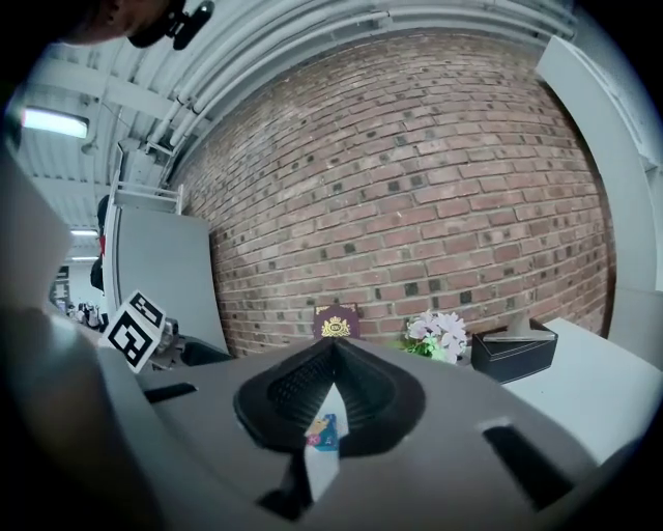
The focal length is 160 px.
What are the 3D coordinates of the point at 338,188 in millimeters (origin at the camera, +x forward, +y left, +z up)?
(554, -14, 269)

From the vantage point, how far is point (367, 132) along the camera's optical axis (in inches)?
19.80

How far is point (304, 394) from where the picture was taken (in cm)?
7.0

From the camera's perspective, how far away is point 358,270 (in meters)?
0.536

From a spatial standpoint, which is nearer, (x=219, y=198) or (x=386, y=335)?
(x=386, y=335)

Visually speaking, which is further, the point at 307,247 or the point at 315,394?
the point at 307,247

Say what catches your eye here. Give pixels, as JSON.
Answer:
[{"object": "packet", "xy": [323, 430]}]

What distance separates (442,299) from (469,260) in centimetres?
15.1

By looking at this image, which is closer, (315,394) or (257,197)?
(315,394)

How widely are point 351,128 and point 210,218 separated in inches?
39.42

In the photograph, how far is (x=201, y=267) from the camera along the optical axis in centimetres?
70.1

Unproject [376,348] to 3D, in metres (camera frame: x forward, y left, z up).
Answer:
(0.087, -0.026, -0.055)

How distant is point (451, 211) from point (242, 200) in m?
0.941

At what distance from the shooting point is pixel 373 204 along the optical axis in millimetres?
511

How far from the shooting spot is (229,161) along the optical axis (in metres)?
0.809

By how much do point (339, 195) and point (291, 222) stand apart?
0.226m

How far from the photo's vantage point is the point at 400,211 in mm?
480

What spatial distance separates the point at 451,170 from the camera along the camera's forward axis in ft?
1.341
